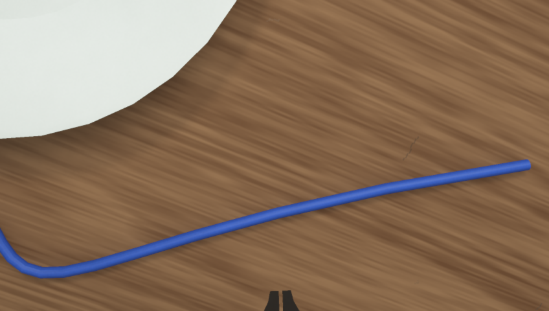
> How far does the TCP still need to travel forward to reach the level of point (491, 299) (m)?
0.083 m
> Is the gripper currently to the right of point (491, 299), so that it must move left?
nope
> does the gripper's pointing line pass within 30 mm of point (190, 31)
nope
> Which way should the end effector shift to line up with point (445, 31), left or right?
right
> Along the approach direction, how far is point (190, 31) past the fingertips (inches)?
2.2 in
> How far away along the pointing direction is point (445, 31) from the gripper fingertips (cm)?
8.1 cm
